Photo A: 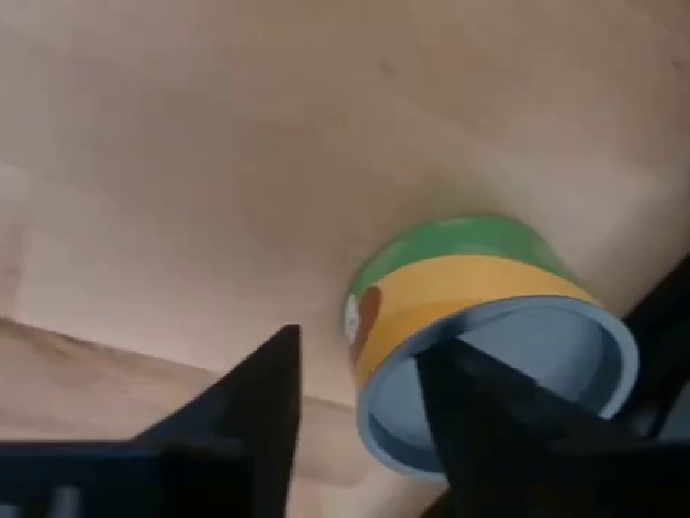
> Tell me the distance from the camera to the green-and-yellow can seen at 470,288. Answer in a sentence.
I'd say 0.09 meters.
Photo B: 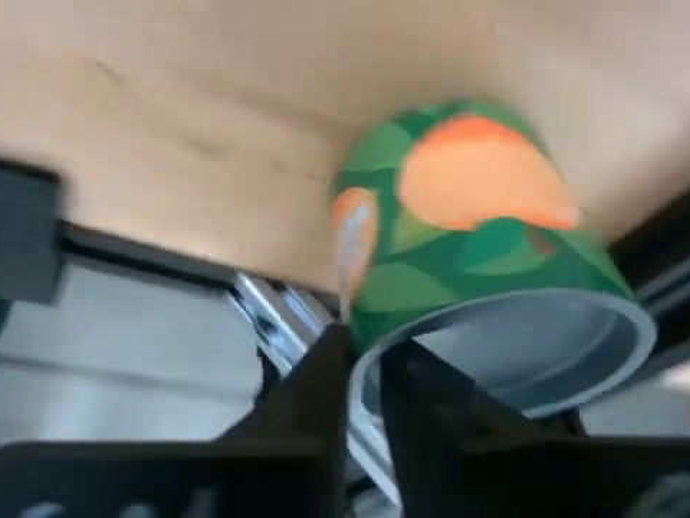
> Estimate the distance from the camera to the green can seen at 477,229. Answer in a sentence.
It's 0.08 meters away.
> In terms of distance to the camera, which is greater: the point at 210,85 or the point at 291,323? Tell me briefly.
Farther: the point at 291,323
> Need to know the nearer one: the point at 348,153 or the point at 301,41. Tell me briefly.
The point at 301,41, by the look of it.
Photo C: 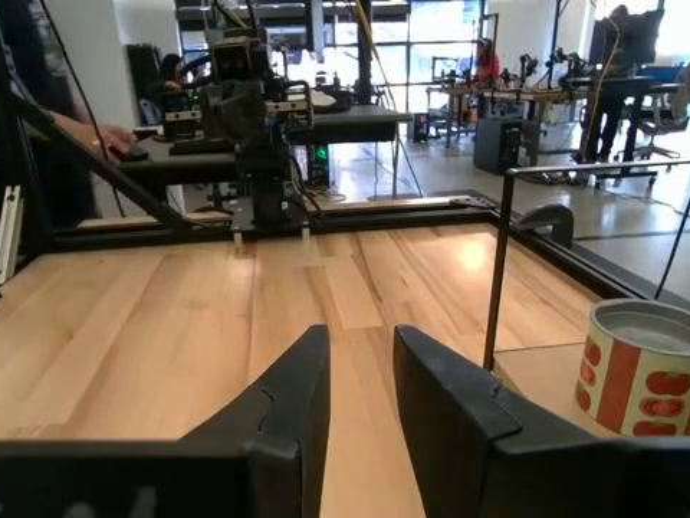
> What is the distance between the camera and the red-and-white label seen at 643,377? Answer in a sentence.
It's roughly 0.26 meters from the lens.
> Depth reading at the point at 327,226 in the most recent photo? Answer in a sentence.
Its depth is about 0.77 meters.
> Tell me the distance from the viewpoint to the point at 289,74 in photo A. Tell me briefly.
Roughly 0.10 meters from the viewpoint.
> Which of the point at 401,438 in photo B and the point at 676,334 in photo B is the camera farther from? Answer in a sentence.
The point at 676,334 in photo B lies farther out.
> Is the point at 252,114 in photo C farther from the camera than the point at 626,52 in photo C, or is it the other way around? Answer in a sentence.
The point at 626,52 in photo C is further.
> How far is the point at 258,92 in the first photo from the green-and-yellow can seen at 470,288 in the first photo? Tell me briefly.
Roughly 0.06 meters in a straight line.
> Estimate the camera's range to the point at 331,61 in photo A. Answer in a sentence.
Its depth is about 0.10 meters.
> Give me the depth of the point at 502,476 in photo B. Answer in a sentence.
It's roughly 0.05 meters from the lens.
